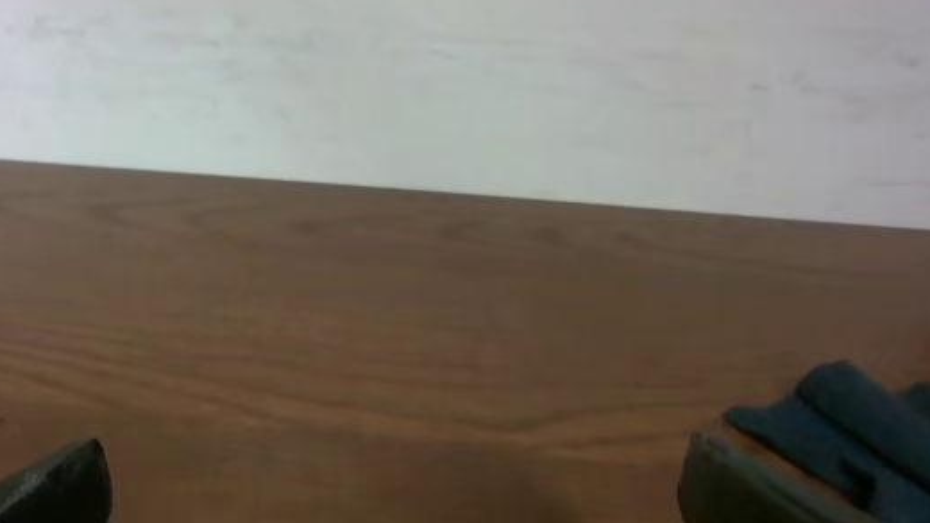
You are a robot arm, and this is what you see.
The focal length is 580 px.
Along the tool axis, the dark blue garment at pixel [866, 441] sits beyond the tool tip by 17.0 cm.
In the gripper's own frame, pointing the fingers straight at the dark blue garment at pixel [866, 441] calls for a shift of 25.2 cm to the right and 13.7 cm down.
